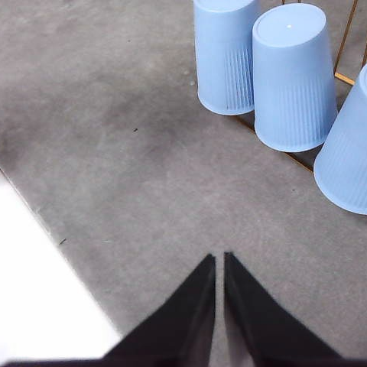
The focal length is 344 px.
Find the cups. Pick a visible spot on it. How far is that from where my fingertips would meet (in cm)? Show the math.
Where the fingertips would meet: pixel (220, 265), depth ≈ 12.3 cm
Cups: pixel (293, 75), depth ≈ 27.2 cm
Ahead = object depth − fingertip depth = 27.2 − 12.3 = 14.9 cm
Right of the fingertips ≈ 5.8 cm
Down from the fingertips ≈ -11.4 cm
Distance = √(ahead² + right² + down²) = √(14.9² + 5.8² + (-11.4)²) = 19.6 cm
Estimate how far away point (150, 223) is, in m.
0.365
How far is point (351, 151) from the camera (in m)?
0.245
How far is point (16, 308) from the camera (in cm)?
34.1
